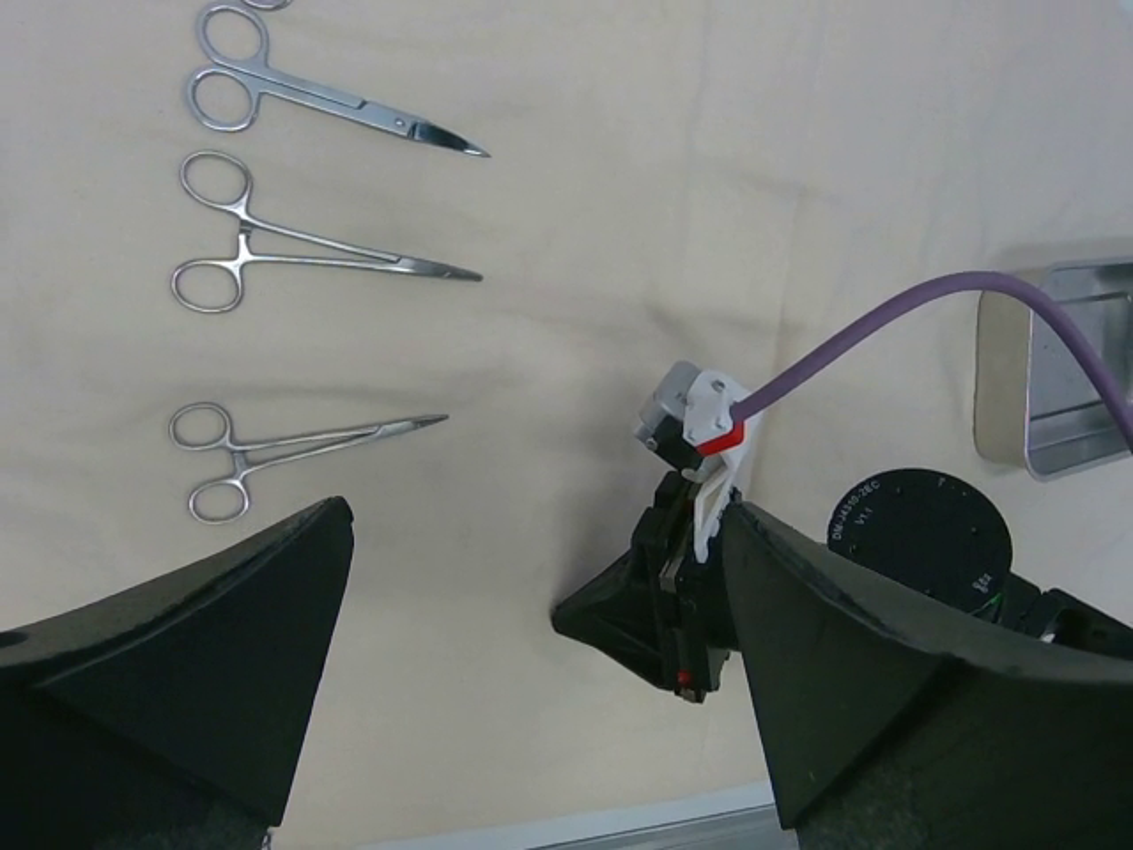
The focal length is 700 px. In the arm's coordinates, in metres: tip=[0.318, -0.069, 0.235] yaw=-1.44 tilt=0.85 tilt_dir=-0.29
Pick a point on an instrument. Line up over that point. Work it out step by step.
Instrument: pixel (376, 432)
Spot straight below the gripper: (372, 415)
Error right in the image ≈ 0.002 m
Error up in the image ≈ -0.009 m
Image right, in the arm's axes = (cos(yaw), sin(yaw)) = (cos(-1.44), sin(-1.44)) = (0.130, -0.991)
Image up, in the arm's axes = (-sin(yaw), cos(yaw)) = (0.991, 0.130)
Move = error right · image right + error up · image up = 0.002 · (0.130, -0.991) + (-0.009) · (0.991, 0.130) = (-0.009, -0.003) m
Target = tip + move = (0.318, -0.069) + (-0.009, -0.003) = (0.309, -0.072) m
Distance to move = √((-0.009)² + (-0.003)²) = 0.009 m
Lined up before moving (within 0.02 m)? 0.009 < 0.02, so yes
